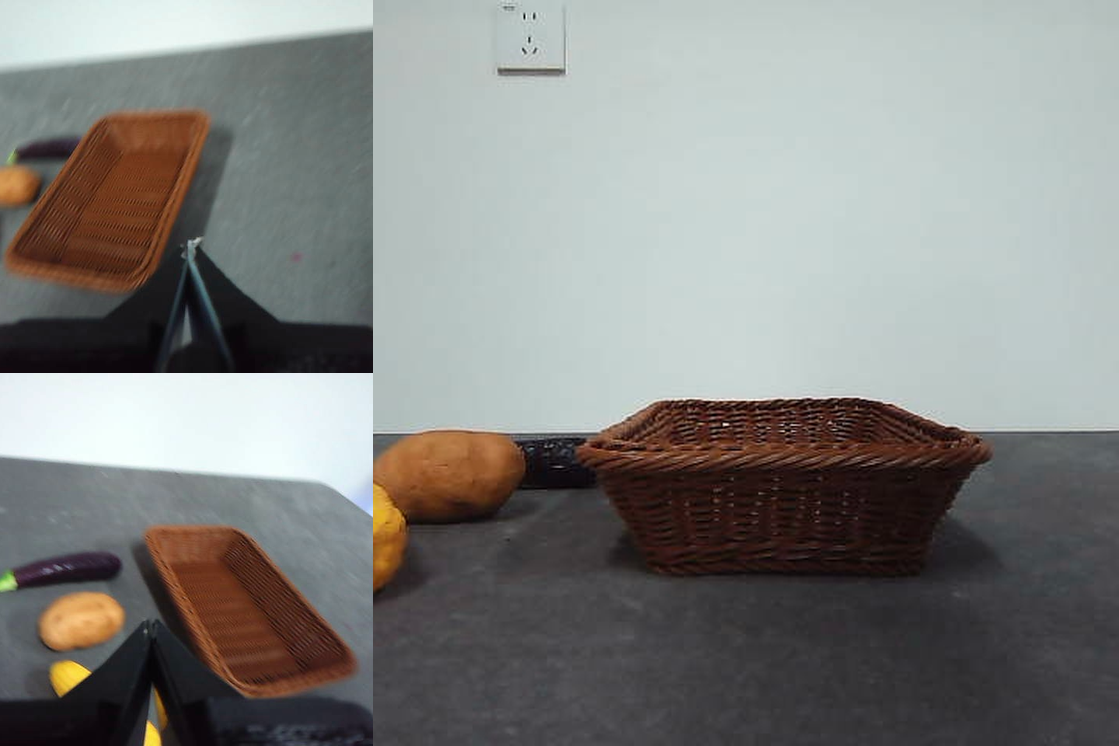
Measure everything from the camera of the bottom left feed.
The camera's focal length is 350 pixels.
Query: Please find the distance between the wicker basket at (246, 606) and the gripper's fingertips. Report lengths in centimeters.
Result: 43
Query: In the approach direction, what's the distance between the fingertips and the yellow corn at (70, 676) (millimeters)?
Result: 164
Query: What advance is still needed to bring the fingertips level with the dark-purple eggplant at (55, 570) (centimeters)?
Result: 31
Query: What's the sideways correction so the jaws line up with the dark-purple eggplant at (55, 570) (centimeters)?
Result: 12 left
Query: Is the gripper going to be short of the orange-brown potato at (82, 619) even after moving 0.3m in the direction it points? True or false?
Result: false
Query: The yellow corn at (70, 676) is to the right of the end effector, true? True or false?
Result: false
